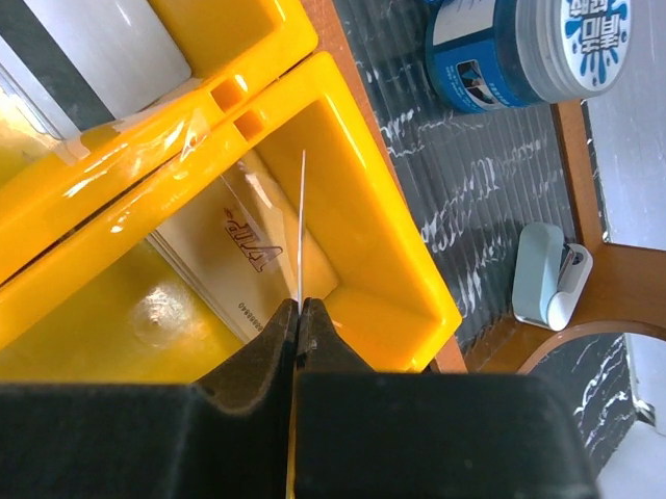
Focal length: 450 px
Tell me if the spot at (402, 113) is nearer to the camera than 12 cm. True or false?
False.
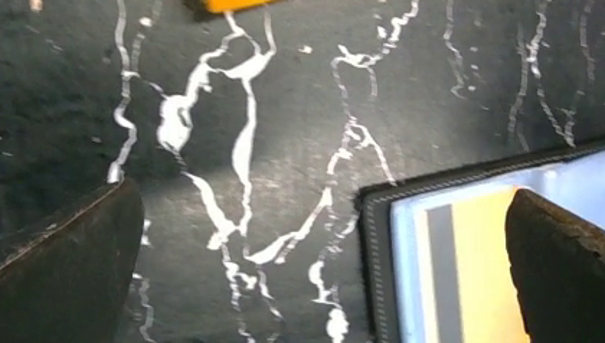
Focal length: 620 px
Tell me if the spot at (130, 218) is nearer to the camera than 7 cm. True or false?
False.
